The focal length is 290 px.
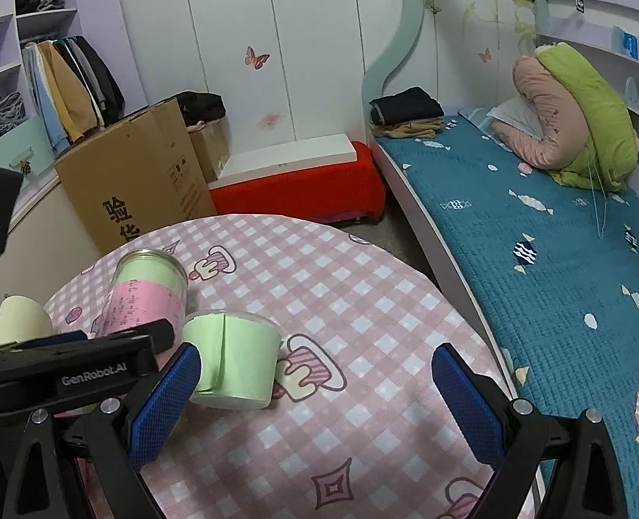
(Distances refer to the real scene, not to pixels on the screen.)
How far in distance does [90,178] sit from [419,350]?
1062 millimetres

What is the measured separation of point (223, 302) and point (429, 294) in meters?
0.169

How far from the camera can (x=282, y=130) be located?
140.8 cm

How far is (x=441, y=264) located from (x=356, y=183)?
0.637m

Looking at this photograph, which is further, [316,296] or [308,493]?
[316,296]

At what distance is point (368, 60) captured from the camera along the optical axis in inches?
46.56

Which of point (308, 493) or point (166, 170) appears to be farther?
point (166, 170)

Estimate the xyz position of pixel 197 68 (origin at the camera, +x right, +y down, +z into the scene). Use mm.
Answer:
(-598, -954, 1126)

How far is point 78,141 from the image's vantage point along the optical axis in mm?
809

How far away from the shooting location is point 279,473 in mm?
131

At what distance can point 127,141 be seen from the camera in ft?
2.218

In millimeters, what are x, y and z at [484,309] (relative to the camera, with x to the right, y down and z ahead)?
(340, 102, 524)

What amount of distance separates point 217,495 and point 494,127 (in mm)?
1506

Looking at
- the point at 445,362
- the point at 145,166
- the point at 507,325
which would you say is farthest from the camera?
the point at 145,166

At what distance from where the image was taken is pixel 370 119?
4.358 feet

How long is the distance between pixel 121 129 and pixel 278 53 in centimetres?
87.0

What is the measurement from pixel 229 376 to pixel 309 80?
146.1cm

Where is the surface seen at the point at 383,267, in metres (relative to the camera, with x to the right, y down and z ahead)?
(0.054, 0.007, 0.241)

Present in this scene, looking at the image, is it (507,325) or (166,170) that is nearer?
(507,325)

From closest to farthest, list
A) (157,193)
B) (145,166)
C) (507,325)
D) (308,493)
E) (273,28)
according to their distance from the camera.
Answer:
(308,493), (507,325), (145,166), (157,193), (273,28)

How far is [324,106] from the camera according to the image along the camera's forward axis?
1341 mm

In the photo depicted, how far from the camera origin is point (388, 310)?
20.7 cm

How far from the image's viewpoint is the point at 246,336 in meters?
0.146
